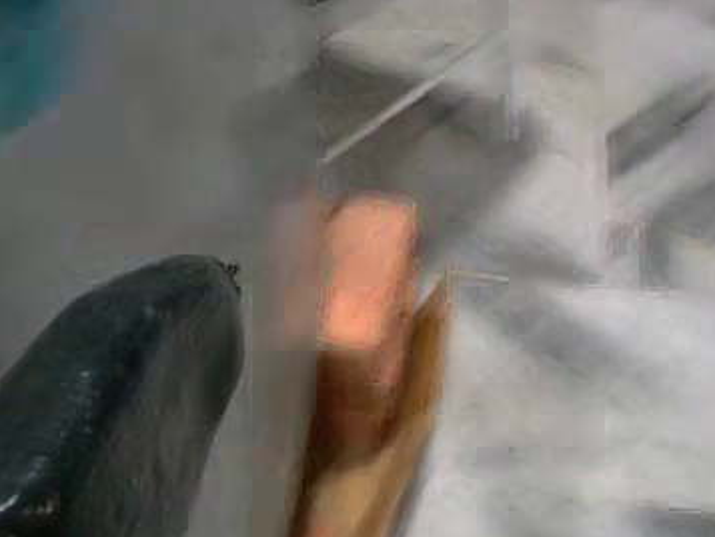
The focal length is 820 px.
[request] Estimate the camera's range to the spot at [481, 257].
[reply] 109.8 centimeters.
[request] Estimate the camera's range to the spot at [591, 469].
[reply] 88.5 centimeters.
[request] Estimate the camera's range to the spot at [565, 249].
[reply] 110.5 centimeters.
[request] Estimate the camera's range to the spot at [599, 157].
[reply] 123.9 centimeters.
[request] Estimate the camera's range to the spot at [399, 449].
[reply] 87.0 centimeters.
